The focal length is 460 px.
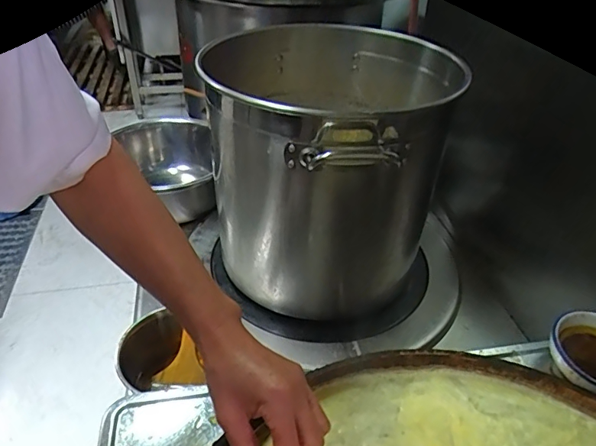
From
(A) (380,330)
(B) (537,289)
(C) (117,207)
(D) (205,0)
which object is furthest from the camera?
(D) (205,0)

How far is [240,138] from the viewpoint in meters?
0.686

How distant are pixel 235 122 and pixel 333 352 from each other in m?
0.399

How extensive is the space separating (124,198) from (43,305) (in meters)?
1.407

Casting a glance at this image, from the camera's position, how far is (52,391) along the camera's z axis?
1295 mm

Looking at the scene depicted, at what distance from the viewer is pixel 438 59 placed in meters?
0.755

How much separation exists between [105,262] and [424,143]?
1428mm

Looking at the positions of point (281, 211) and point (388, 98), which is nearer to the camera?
point (281, 211)

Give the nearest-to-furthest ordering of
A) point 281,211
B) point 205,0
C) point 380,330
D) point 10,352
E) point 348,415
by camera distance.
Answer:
point 348,415, point 281,211, point 380,330, point 205,0, point 10,352

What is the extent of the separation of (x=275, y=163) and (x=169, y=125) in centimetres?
48.4

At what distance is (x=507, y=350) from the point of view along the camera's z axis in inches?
23.70

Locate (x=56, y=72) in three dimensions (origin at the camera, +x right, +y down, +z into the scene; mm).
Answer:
(-163, -101, 311)

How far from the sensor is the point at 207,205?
100.9 cm

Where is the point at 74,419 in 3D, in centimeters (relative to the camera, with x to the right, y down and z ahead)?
(-58.1, 51.2, 120.3)

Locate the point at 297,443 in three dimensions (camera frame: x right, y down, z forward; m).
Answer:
(0.000, 0.160, 0.337)

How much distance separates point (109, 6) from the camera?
7.993 feet

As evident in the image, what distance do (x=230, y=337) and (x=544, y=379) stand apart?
0.341 metres

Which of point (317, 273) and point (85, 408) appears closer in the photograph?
point (317, 273)

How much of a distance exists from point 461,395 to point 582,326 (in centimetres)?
21.6

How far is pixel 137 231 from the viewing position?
0.379 m

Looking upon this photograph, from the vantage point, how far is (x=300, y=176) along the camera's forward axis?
0.684m

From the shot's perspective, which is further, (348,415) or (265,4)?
(265,4)

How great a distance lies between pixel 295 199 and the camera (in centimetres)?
71.1
